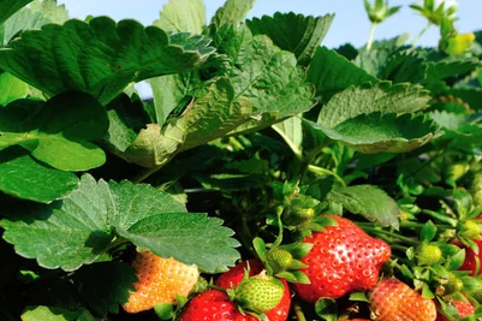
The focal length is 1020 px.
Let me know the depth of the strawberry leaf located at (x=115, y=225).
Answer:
It's roughly 36.5 cm from the lens.
